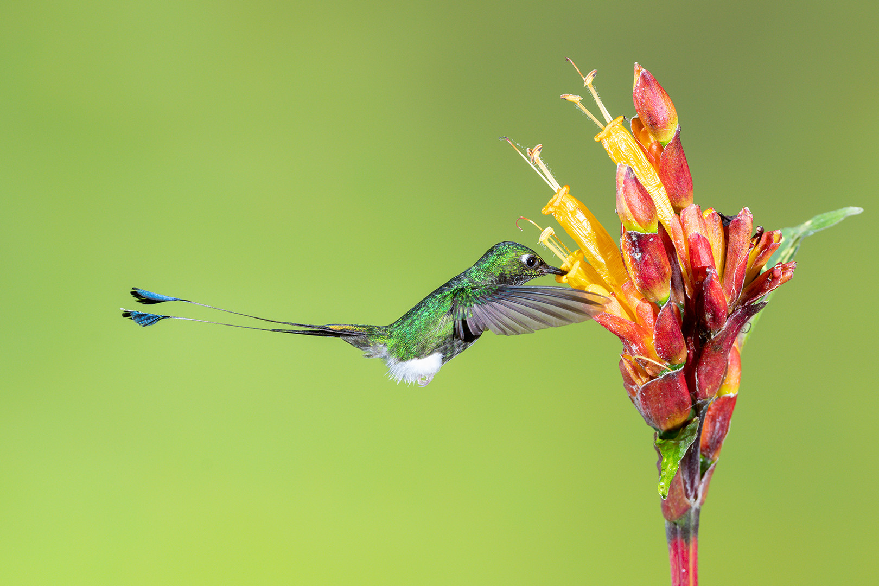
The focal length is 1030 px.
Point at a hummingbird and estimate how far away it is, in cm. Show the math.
Position in the image: (442, 316)
Endpoints: (122, 316), (604, 298)
Size in the image = sqrt((604 - 122)^2 + (316 - 298)^2) = 482 px
True size: about 14.4 cm
Distance = focal length * true size / size in the image = 1030 * 14.4 / 482 = 30.8 cm
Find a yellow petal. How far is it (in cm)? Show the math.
Position in the image: (589, 237)
Endpoints: (555, 193), (622, 283)
Size in the image = sqrt((622 - 555)^2 + (283 - 193)^2) = 112 px
True size: about 3.0 cm
Distance = focal length * true size / size in the image = 1030 * 3.0 / 112 = 27.6 cm
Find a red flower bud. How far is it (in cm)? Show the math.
Position in the image: (737, 254)
Endpoints: (730, 304), (744, 207)
Size in the image = sqrt((744 - 730)^2 + (304 - 207)^2) = 98 px
True size: about 2.4 cm
Distance = focal length * true size / size in the image = 1030 * 2.4 / 98 = 25.2 cm
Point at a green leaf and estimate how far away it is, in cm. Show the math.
Position in the image: (795, 242)
Endpoints: (739, 345), (852, 206)
Size in the image = sqrt((852 - 739)^2 + (345 - 206)^2) = 179 px
True size: about 5.0 cm
Distance = focal length * true size / size in the image = 1030 * 5.0 / 179 = 28.8 cm
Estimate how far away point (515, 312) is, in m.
0.277
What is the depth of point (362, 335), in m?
0.329
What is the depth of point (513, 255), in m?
0.306
